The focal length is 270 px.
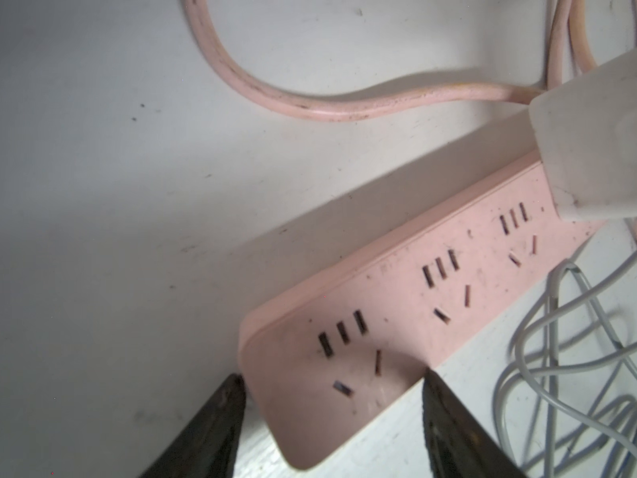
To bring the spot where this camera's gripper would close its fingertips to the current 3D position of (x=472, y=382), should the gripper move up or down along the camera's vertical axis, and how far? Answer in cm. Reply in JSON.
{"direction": "down", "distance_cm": 2.0}

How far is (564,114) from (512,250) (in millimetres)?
53

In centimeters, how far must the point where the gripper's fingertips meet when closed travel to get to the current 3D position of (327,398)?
1.4

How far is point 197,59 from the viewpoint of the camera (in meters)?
0.095

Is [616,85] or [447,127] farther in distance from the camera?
[447,127]

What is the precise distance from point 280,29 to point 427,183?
8.7cm

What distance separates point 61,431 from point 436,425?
0.111 m

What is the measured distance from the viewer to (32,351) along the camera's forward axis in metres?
0.082

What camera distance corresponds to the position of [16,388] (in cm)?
8.0

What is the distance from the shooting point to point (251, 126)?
100 millimetres

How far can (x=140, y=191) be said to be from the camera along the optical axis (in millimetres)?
90

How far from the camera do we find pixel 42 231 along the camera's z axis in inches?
3.23

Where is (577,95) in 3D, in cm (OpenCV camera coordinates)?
(9.7, -5.0, 9.6)

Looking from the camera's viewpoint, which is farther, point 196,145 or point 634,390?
point 634,390

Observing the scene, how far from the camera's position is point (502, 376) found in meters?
0.143

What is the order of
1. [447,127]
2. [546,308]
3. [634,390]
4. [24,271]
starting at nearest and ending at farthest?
[24,271], [447,127], [546,308], [634,390]

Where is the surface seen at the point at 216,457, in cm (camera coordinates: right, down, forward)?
(-3.0, 6.1, 8.2)

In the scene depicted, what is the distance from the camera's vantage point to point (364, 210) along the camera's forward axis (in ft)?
0.376

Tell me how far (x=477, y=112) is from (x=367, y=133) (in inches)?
2.59

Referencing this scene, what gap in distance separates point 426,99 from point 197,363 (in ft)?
0.433

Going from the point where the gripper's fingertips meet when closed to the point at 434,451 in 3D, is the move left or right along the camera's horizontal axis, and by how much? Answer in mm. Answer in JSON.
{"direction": "right", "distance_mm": 33}

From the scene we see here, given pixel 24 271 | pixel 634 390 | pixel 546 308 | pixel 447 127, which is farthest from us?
pixel 634 390

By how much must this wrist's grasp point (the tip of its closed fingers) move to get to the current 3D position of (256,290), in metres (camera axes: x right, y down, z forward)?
(-0.026, -0.031, 0.005)

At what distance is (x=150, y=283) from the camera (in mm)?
91

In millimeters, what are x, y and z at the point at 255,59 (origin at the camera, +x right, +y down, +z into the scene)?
(-23, -63, 100)

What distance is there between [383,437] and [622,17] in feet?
1.016

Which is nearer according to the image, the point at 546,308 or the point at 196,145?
the point at 196,145
